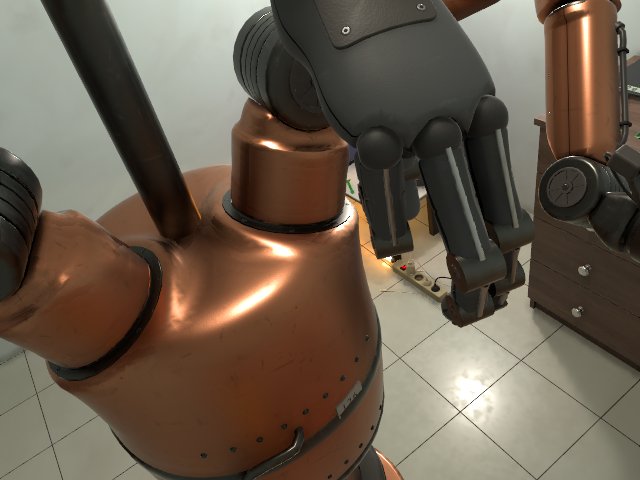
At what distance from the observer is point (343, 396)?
23.64 inches

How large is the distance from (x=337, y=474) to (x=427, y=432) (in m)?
1.155

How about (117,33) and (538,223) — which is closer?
(117,33)

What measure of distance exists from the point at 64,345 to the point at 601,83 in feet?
1.903

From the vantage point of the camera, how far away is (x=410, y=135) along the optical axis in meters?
0.155

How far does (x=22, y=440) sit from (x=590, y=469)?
199.0cm

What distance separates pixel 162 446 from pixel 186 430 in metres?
0.046

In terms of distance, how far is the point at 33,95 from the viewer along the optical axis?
6.530 ft

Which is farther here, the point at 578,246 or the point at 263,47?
the point at 578,246

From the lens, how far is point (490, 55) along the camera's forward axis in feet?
7.106

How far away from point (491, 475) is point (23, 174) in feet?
5.147

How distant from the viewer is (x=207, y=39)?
2.270m

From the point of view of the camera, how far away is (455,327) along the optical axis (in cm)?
203.4

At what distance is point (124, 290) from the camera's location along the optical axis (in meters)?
0.505

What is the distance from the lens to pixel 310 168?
0.553 metres

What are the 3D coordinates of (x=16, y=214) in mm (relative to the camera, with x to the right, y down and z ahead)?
(-248, -21, 435)

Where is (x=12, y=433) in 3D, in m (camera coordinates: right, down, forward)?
(-1.197, 0.753, 2.070)

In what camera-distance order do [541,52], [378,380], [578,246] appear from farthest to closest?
[541,52] > [578,246] > [378,380]

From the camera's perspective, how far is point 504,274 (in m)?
0.163

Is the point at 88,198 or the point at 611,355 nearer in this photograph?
the point at 611,355

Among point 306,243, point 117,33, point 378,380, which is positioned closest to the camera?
point 117,33

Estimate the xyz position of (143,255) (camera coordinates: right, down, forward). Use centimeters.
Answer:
(-19.2, 1.7, 57.7)

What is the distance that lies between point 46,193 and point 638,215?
2203mm
